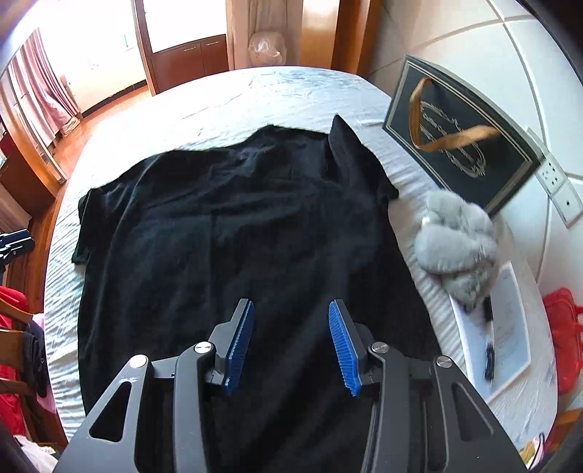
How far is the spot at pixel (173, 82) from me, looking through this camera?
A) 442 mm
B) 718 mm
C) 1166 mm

C) 1166 mm

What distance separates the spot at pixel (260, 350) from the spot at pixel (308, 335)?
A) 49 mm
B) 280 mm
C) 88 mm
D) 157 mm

A) 49 mm

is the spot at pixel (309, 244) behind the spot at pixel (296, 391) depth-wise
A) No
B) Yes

B) Yes

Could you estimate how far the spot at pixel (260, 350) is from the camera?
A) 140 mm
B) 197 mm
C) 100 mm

B) 197 mm

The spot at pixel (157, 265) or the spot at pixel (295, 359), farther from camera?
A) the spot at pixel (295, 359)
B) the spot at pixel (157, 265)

B) the spot at pixel (157, 265)

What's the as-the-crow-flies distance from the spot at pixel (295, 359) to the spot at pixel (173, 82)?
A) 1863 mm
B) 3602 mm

A) 1863 mm

